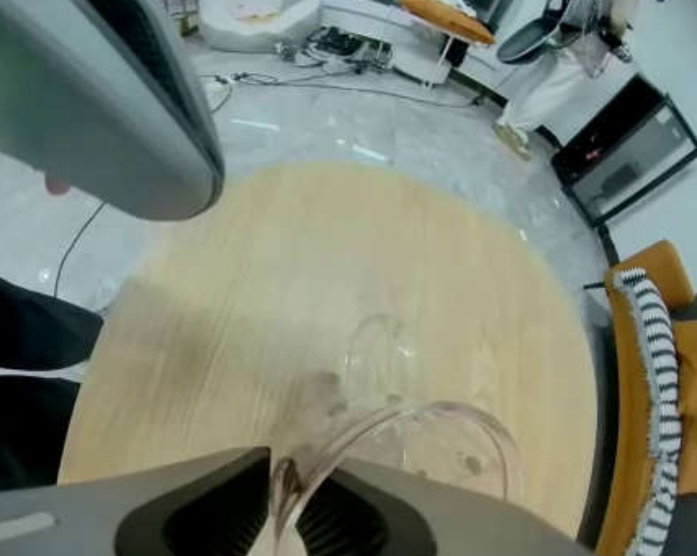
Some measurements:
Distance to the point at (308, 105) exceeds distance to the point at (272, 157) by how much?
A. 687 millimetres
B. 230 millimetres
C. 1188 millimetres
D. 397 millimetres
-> B
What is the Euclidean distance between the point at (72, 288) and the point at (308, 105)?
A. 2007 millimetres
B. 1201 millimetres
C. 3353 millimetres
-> B
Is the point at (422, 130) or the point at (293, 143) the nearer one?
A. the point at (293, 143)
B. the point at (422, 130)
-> A
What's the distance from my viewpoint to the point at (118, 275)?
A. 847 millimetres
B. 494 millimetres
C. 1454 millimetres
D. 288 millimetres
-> B
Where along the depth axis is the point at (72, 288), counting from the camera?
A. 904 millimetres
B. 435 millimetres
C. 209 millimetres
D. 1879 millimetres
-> B
